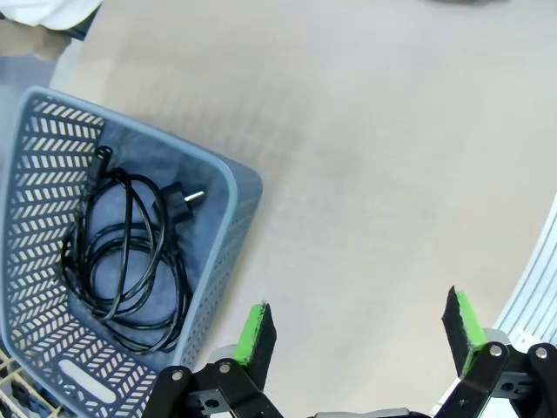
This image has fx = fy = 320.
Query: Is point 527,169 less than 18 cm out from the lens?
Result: no
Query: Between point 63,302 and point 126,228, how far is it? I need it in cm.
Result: Straight line: 20.4 cm.
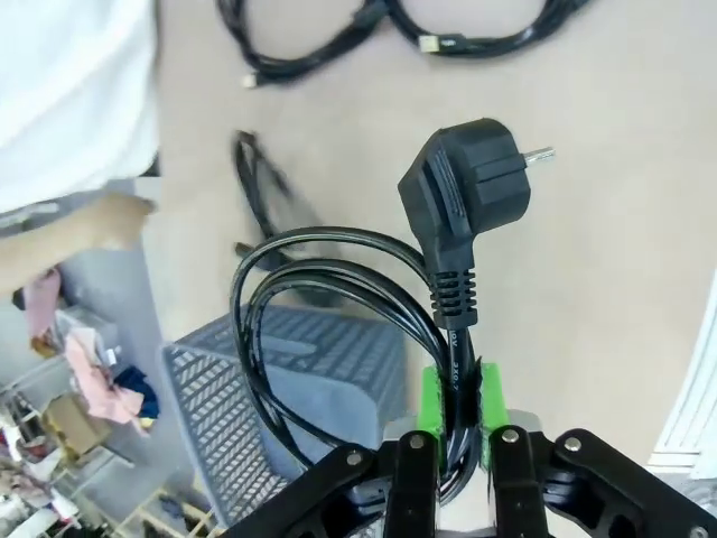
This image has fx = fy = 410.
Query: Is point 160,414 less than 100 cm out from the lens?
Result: no
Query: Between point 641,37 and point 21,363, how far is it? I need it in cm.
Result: Straight line: 397.6 cm.
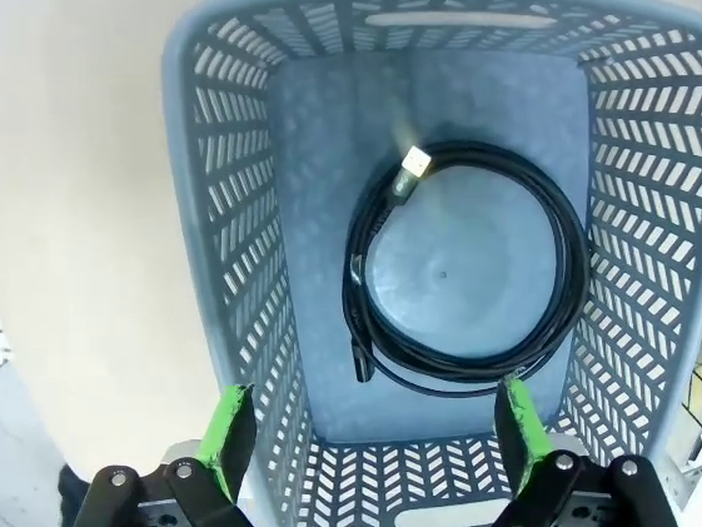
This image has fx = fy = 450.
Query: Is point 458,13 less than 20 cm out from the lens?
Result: yes
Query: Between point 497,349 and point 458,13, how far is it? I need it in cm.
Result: Straight line: 23.3 cm.
